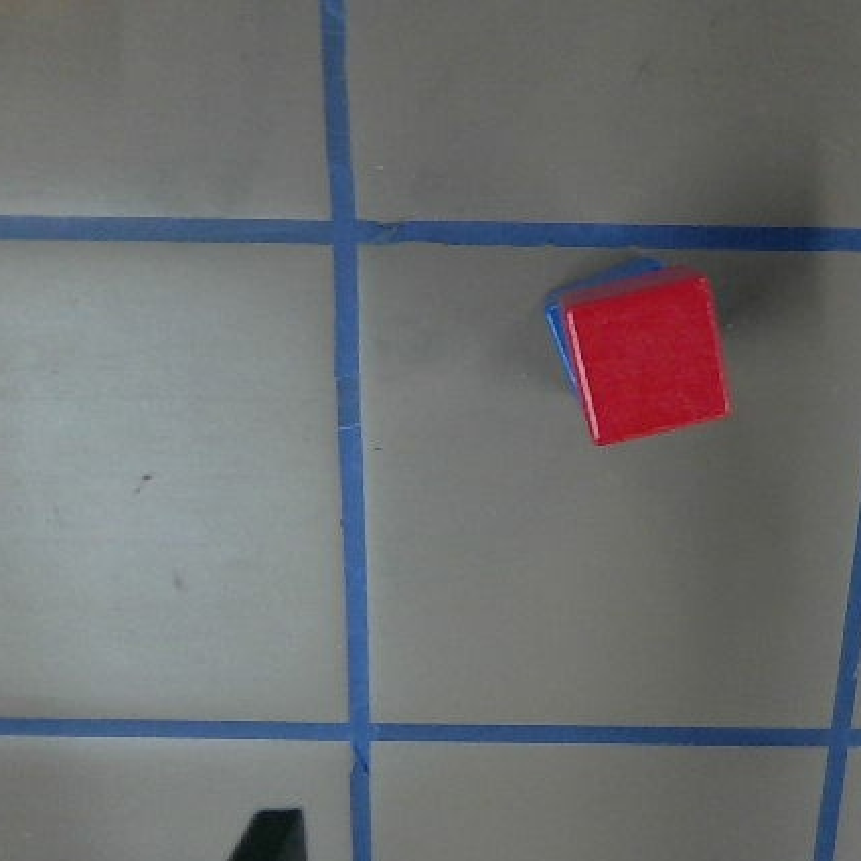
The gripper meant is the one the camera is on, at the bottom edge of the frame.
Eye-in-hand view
required vertical fingertip shift to the red block, wrist frame (centimetres; count down as positive) ... -9.1
the red block distance along gripper axis (centimetres) ... 16.9
the red block left/right of gripper ... right
